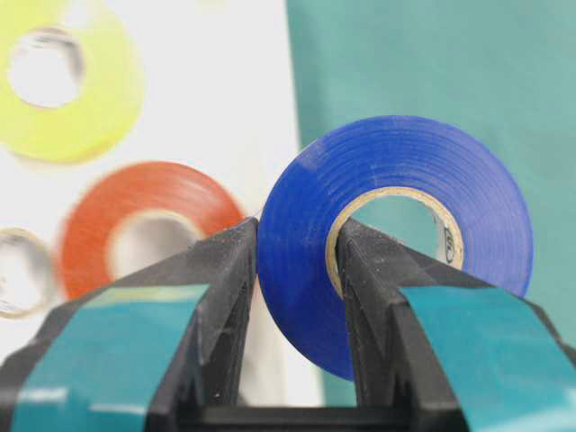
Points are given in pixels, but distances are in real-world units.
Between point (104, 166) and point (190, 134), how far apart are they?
0.133 ft

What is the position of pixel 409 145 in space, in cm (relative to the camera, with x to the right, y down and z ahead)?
(3.1, -1.6, 13.7)

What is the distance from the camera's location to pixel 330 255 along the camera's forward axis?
0.143 metres

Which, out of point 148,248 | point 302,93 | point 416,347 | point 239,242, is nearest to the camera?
point 416,347

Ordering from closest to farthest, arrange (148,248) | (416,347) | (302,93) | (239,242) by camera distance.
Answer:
(416,347)
(239,242)
(148,248)
(302,93)

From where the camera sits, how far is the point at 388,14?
0.799 feet

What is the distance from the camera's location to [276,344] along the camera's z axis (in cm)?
21.4

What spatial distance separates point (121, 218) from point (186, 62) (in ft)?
0.256

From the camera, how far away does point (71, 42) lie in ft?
0.821

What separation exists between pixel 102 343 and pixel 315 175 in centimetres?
7.4

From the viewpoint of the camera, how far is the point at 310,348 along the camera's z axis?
14.6 centimetres

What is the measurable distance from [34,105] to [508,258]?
19.2 centimetres

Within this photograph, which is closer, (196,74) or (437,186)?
(437,186)

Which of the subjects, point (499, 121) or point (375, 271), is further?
point (499, 121)

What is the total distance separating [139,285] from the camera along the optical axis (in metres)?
0.104

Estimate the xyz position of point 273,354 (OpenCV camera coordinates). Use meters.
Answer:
(-0.002, 0.056, 0.227)

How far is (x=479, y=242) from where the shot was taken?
5.42 inches

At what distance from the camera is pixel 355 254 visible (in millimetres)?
117

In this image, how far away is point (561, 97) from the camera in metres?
0.236

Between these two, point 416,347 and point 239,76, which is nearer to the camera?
point 416,347

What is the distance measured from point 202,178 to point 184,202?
0.47 inches

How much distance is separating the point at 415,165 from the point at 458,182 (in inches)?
0.43

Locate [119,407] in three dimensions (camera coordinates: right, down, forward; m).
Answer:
(-0.020, 0.024, 0.071)
